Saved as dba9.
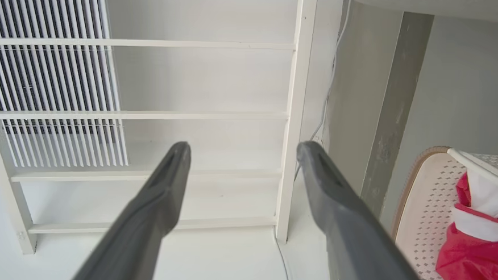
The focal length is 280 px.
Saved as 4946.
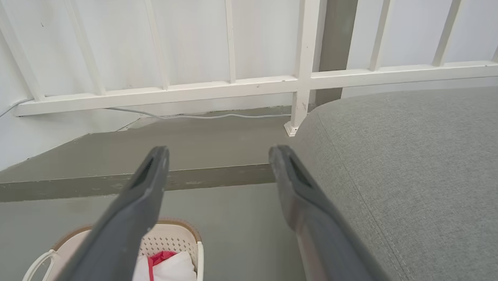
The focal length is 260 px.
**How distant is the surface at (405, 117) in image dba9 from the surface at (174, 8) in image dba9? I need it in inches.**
Taking depth into account, the surface at (174, 8) in image dba9 and the surface at (405, 117) in image dba9 are 29.3 in apart.

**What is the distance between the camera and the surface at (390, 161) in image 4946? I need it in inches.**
The surface at (390, 161) in image 4946 is at a depth of 13.2 in.

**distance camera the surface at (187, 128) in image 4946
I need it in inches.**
By my estimate, the surface at (187, 128) in image 4946 is 35.3 in from the camera.

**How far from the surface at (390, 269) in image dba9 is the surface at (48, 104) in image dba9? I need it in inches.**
The surface at (390, 269) in image dba9 lies at a distance from the surface at (48, 104) in image dba9 of about 35.5 in.

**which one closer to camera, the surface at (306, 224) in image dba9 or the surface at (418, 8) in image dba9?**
Looking at the surface at (306, 224) in image dba9 and the surface at (418, 8) in image dba9, the camera sits closer to the surface at (418, 8) in image dba9.

